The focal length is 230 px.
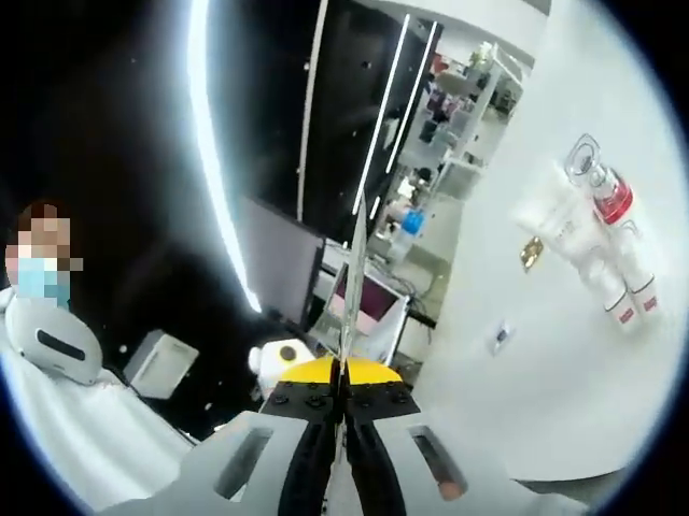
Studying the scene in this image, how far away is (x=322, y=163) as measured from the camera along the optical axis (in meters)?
3.635

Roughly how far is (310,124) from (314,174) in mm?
972

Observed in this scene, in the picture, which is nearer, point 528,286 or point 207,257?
point 528,286

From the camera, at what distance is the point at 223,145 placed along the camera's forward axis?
6.314 ft

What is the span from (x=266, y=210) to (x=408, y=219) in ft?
9.013

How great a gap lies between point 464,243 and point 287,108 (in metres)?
2.611

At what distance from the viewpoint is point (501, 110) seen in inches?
78.13

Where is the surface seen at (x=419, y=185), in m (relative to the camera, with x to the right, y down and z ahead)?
(1.624, -1.535, 4.411)

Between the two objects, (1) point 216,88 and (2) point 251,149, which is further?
(2) point 251,149

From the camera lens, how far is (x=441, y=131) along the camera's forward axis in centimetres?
363.9

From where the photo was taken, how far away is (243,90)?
1692 millimetres

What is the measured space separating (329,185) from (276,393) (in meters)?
4.370

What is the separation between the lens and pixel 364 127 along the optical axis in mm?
3913

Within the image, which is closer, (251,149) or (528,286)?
(528,286)

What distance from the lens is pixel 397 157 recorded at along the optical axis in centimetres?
440.9

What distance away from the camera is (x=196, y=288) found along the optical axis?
7.702 ft

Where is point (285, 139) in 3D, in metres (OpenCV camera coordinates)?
(-0.732, -1.572, 2.643)
